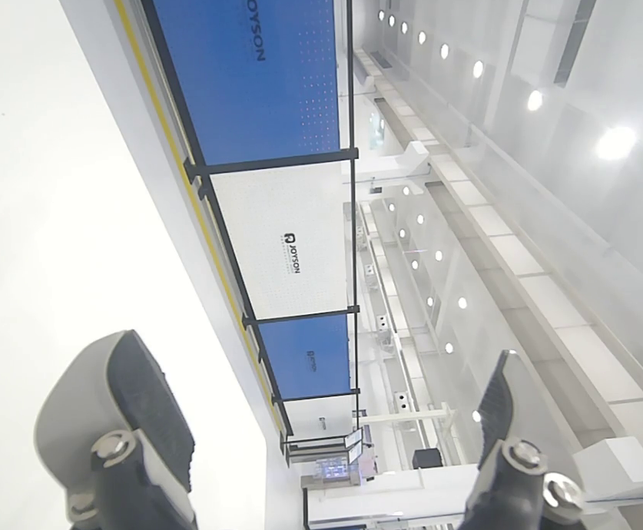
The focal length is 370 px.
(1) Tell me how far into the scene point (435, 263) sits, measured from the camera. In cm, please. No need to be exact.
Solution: 630 cm, roughly.
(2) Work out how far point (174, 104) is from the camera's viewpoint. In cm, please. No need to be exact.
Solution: I'd estimate 220 cm.
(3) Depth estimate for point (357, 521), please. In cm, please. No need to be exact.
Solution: 385 cm or so.
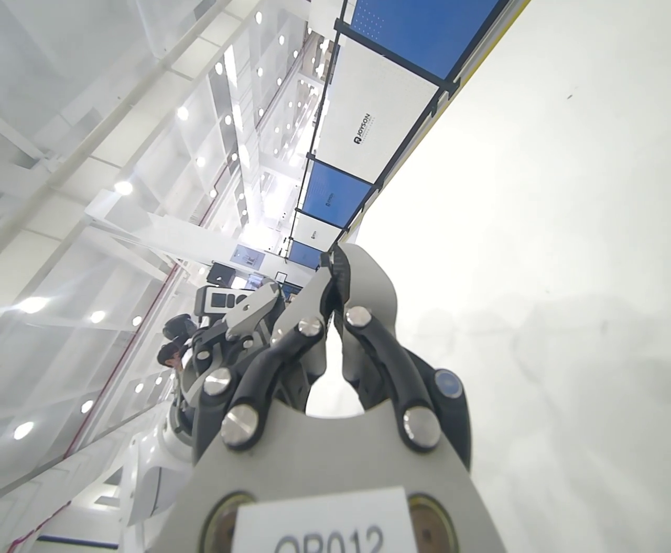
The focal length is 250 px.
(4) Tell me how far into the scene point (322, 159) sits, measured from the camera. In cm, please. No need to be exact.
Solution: 295 cm, roughly.
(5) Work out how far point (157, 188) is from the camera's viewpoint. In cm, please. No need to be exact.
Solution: I'd estimate 580 cm.
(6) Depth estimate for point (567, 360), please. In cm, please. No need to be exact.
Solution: 12 cm or so.
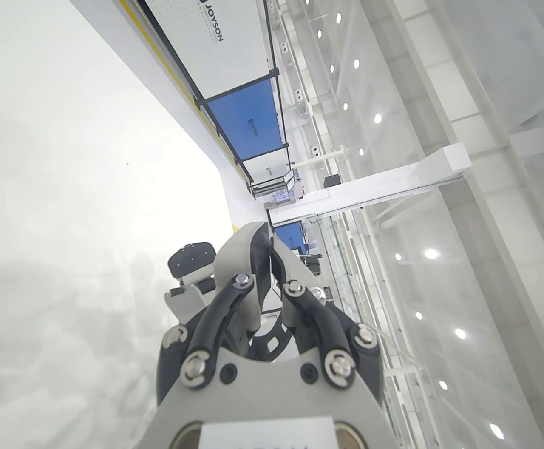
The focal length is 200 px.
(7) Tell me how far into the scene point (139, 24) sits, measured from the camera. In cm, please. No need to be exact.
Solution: 142 cm, roughly.
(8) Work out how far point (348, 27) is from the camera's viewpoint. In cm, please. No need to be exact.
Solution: I'd estimate 374 cm.
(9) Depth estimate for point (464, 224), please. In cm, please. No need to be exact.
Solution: 263 cm or so.
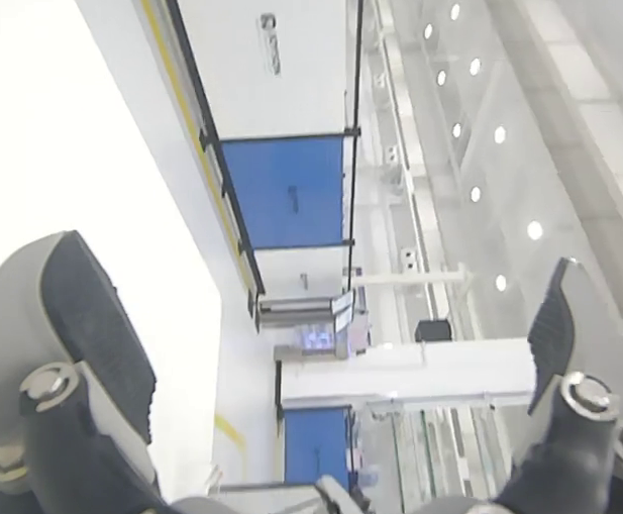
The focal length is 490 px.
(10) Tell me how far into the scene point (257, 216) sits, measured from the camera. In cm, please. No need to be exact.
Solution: 338 cm, roughly.
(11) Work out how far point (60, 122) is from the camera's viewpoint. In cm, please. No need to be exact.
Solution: I'd estimate 41 cm.
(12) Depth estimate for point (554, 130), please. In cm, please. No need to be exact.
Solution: 431 cm or so.
